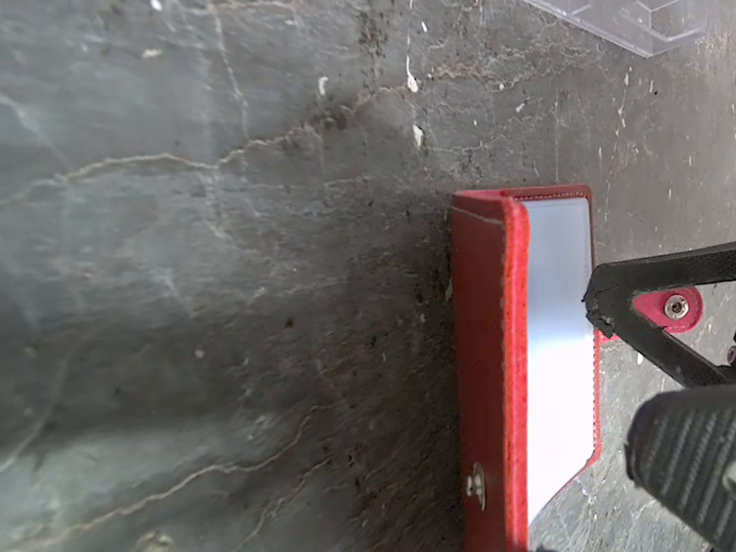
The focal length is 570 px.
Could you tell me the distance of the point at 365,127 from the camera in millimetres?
135

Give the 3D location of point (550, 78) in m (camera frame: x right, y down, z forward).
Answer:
(0.066, -0.067, 0.196)

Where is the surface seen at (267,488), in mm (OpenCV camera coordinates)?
(-17, 38, 119)

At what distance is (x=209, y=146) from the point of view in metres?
0.111

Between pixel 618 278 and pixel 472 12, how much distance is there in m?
0.087

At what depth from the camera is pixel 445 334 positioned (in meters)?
0.155

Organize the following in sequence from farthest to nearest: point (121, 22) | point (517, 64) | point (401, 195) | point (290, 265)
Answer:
point (517, 64)
point (401, 195)
point (290, 265)
point (121, 22)

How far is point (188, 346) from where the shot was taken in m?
0.109

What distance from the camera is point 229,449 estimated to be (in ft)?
0.373

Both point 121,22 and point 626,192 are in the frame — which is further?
point 626,192

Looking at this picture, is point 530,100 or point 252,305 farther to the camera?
point 530,100

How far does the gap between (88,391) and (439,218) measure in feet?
0.281

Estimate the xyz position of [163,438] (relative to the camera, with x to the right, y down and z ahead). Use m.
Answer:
(-0.032, 0.025, 0.107)

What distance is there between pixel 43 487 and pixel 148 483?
1.4 cm

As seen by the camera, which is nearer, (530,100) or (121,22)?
(121,22)

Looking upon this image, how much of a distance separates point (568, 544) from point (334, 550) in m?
0.129

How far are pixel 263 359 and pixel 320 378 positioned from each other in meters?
0.014

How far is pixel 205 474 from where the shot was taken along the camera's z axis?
4.38 inches

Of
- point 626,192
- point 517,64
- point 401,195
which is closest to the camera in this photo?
point 401,195

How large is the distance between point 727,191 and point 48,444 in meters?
0.470

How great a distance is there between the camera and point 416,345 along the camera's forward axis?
0.481ft

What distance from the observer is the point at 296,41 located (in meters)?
0.123

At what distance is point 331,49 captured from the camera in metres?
0.129
